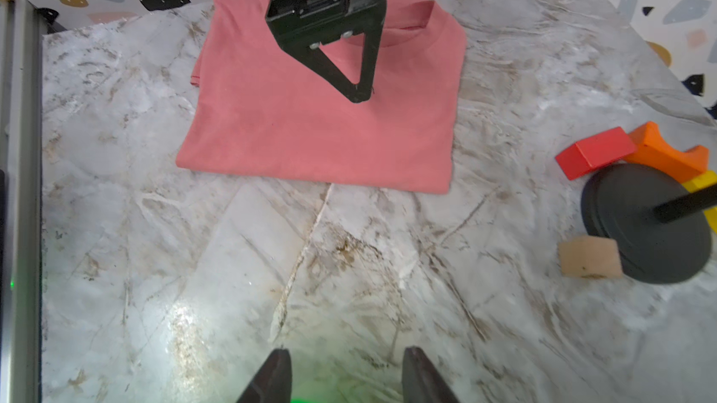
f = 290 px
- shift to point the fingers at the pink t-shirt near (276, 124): 0.08 m left, 0.02 m up
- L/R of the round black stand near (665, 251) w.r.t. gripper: Right
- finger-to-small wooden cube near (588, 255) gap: 0.25 m
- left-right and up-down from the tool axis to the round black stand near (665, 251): 0.28 m right, 0.06 m down
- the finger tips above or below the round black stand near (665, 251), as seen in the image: Below
